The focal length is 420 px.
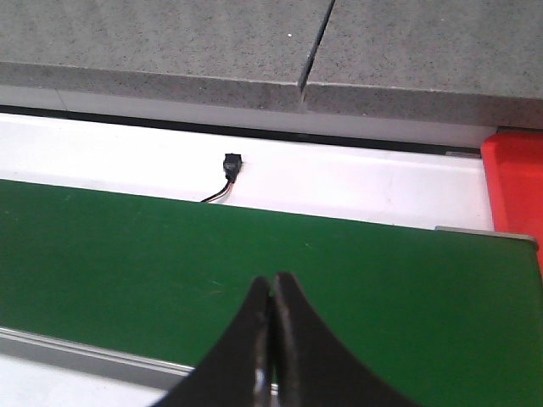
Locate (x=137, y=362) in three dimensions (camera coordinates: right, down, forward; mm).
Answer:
(-96, 123, 307)

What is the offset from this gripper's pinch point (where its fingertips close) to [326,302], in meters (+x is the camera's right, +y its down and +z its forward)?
(0.041, 0.051, 0.203)

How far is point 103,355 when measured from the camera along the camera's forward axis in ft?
1.019

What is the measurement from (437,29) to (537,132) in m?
0.175

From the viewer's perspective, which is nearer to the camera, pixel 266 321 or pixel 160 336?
pixel 266 321

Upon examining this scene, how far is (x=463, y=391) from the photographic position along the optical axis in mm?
270

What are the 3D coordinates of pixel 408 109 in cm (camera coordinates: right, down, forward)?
(15.4, -9.3, 46.5)

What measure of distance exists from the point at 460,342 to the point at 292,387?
269mm

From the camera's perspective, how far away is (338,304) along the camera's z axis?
1.039 ft

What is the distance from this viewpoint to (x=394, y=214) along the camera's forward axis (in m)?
0.454

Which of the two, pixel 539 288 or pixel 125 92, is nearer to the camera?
pixel 539 288

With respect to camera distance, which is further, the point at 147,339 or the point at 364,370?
the point at 147,339

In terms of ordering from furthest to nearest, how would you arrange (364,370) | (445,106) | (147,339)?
(445,106) → (147,339) → (364,370)

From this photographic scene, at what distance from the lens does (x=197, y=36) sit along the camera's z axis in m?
0.567

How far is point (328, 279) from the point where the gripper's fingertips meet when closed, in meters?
0.222

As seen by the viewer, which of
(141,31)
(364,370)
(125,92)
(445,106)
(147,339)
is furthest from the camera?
(141,31)

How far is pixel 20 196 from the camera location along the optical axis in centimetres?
42.7

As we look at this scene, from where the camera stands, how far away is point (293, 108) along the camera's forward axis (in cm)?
50.2

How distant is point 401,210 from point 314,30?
0.869ft

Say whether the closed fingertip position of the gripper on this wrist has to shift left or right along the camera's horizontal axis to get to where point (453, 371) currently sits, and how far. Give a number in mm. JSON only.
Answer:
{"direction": "right", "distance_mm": 119}

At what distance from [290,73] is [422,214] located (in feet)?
0.716

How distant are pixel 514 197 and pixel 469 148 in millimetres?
81

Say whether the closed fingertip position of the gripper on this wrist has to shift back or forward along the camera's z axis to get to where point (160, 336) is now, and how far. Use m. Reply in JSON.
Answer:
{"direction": "forward", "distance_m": 0.196}

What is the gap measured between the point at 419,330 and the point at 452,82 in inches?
10.86

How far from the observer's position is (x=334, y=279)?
331 millimetres

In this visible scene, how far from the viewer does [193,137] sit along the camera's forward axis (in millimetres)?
574

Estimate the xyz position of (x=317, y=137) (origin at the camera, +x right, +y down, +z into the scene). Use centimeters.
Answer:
(6.4, -7.4, 54.9)
